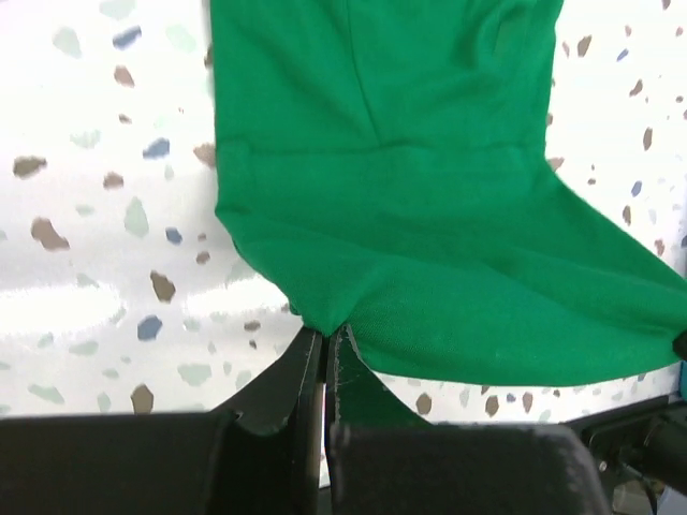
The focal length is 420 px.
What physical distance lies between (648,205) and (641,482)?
0.288 meters

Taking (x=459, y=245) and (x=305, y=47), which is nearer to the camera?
(x=305, y=47)

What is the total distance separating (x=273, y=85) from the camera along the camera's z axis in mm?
245

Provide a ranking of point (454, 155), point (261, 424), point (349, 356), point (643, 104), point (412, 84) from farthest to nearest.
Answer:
1. point (643, 104)
2. point (454, 155)
3. point (412, 84)
4. point (349, 356)
5. point (261, 424)

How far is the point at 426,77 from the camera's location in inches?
10.92

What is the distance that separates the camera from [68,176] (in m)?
0.218

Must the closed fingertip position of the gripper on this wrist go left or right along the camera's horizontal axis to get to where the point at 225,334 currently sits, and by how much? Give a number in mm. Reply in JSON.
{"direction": "left", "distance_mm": 70}

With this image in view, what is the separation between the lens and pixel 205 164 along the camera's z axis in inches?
9.55

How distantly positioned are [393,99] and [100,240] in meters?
0.195

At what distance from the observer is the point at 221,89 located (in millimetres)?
236

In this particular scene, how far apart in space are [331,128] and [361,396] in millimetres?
211

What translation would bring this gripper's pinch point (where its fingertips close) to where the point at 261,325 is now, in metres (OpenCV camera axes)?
(-0.049, 0.017, 0.123)

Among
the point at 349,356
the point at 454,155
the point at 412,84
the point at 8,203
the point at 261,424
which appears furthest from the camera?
the point at 454,155

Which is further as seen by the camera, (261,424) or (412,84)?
(412,84)

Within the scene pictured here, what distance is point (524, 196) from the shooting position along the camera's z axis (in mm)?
315

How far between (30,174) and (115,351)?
0.343 feet

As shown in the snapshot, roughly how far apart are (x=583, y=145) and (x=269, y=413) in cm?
37.2

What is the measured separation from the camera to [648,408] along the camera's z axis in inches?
17.50

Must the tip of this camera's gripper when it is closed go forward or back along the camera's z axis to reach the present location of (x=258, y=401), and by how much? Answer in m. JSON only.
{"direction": "back", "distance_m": 0.070}

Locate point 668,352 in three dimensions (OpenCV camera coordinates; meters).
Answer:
(0.170, 0.049, 0.222)

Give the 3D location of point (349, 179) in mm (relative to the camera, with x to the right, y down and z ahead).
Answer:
(-1, -52, 268)

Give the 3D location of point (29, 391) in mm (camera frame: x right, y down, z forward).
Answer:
(-176, 72, 227)

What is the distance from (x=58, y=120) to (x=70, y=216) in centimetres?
4.9

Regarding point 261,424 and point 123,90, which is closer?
point 261,424

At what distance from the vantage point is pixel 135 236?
23.5cm

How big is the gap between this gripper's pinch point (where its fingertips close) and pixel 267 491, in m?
0.094

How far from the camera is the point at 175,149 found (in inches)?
9.26
